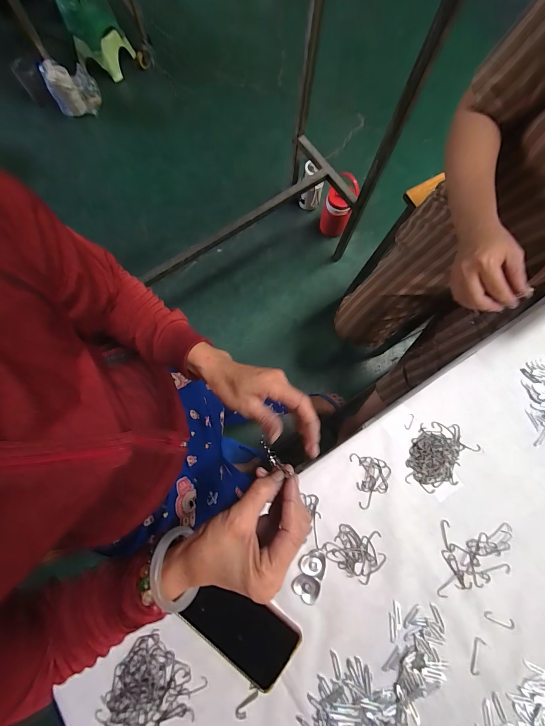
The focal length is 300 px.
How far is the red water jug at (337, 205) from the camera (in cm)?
133.5
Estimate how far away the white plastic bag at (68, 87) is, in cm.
122.2
